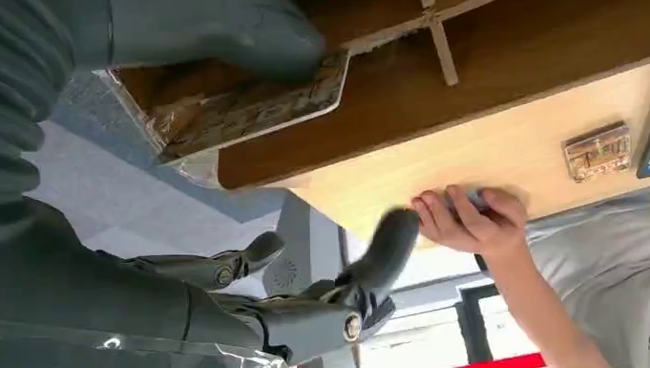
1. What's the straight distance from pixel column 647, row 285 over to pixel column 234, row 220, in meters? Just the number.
1.7
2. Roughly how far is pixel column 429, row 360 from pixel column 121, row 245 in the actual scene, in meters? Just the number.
2.7
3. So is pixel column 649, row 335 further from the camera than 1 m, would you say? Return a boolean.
False
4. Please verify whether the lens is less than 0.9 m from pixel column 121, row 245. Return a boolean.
False
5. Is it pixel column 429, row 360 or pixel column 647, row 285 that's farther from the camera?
pixel column 429, row 360
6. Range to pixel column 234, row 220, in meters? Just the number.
2.1
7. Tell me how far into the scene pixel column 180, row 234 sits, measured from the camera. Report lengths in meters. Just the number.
2.2
